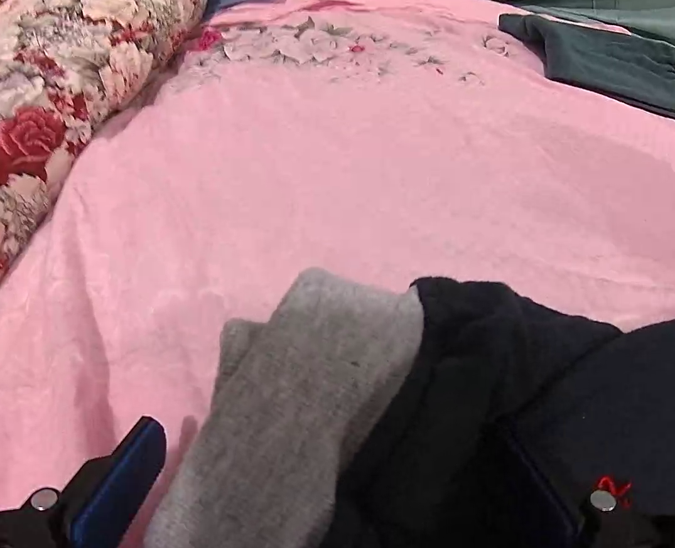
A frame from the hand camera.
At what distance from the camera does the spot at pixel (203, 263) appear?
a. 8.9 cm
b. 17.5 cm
b
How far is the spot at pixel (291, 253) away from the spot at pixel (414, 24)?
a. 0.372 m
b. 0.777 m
a
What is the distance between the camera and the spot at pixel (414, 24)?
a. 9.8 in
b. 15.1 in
b
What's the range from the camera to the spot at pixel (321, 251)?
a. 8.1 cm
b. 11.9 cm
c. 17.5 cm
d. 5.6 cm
c
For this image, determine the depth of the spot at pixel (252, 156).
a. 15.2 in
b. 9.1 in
b
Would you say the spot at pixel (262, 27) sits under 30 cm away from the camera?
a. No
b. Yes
a
